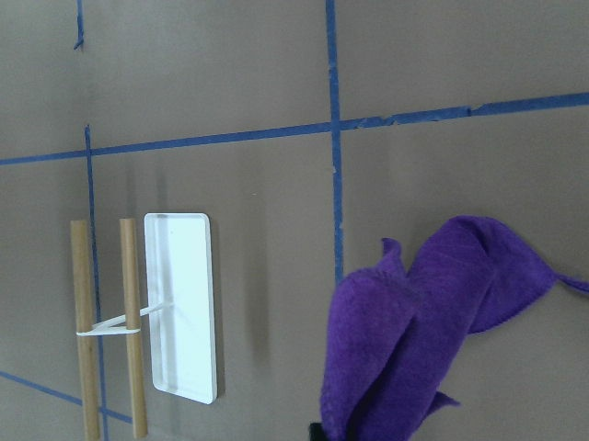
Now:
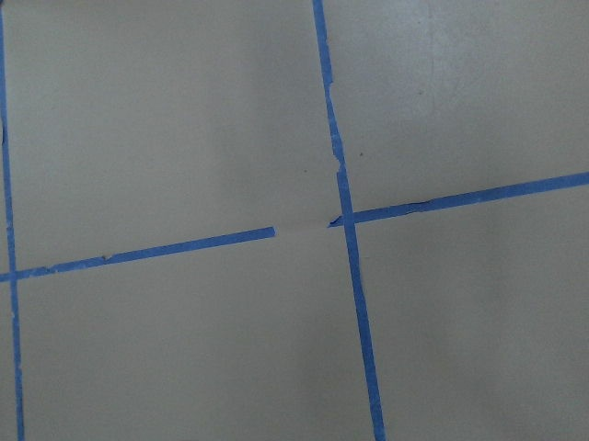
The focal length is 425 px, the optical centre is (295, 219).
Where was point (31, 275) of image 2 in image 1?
[360, 126]
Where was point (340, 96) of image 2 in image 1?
out of view
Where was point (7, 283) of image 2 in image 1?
[328, 133]
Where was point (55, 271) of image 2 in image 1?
[395, 122]
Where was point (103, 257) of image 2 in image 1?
[467, 107]
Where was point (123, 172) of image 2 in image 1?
out of view
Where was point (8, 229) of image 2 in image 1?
[332, 70]
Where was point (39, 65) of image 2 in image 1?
out of view
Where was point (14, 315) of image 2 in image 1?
[335, 170]
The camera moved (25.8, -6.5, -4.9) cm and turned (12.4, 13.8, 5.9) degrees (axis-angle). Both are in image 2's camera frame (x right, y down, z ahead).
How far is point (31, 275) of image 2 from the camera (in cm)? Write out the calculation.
Same point in image 1: (360, 126)
Lens distortion: small
Corrected for the turn = (360, 126) rotated by (-12.4, -13.8, -5.9) degrees = (252, 219)
Shift in x = 252 - 31 = 221 px
Pixels from centre = 252 - 295 = -43 px
Depth = (focal length * move right - pixels from centre * move ahead) / shift = (425 * 25.8 - (-43) * (-4.9)) / 221 = (10965 - 210.7) / 221 = 10754.3 / 221 = 48.7 cm
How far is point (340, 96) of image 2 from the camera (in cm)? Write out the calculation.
Same point in image 1: out of view, so can't triangulate
Depth ~ 40.4 cm
